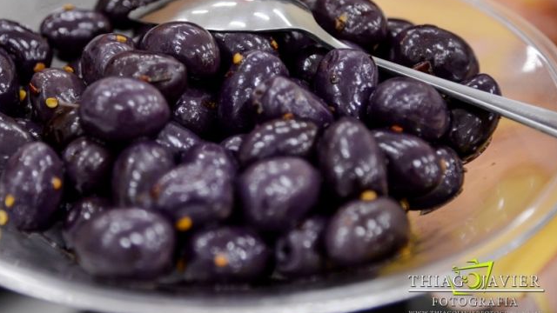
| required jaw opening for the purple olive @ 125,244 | 0.7 inches |
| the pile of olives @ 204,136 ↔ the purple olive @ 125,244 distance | 2.5 inches |
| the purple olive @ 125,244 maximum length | 0.9 inches |
